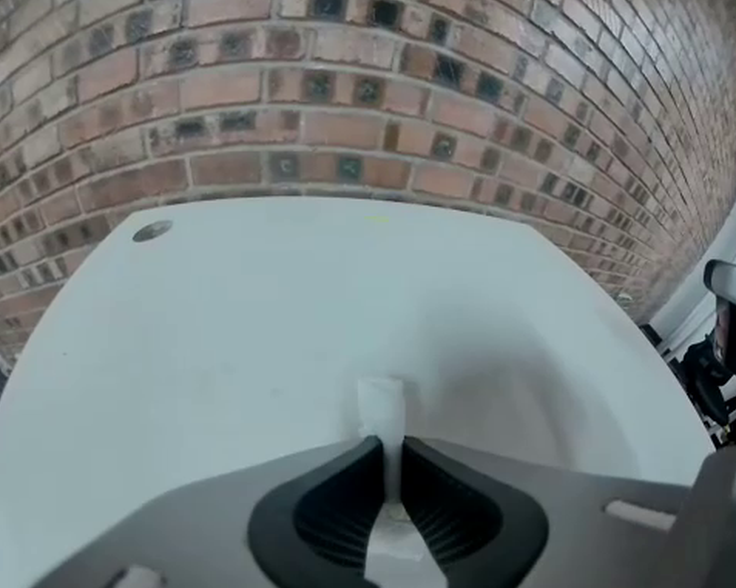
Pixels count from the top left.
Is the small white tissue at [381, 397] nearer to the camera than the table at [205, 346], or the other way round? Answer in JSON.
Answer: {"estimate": "small white tissue"}
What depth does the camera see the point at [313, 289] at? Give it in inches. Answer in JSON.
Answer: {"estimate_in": 8.3}
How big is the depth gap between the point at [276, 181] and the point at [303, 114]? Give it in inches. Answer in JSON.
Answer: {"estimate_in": 2.2}
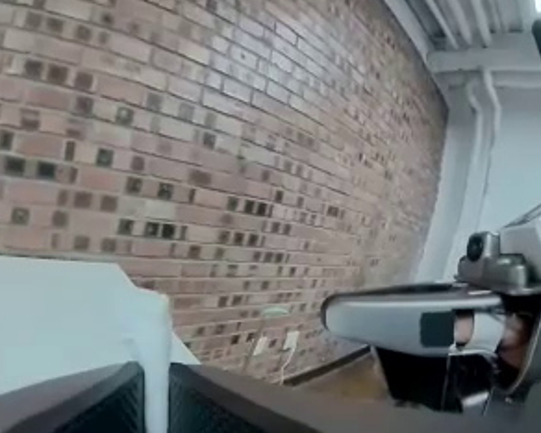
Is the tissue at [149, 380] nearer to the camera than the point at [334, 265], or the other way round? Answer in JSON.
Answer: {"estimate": "tissue at [149, 380]"}
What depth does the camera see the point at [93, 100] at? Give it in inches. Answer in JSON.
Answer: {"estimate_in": 22.4}
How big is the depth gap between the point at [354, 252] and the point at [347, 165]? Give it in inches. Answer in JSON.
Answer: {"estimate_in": 9.9}
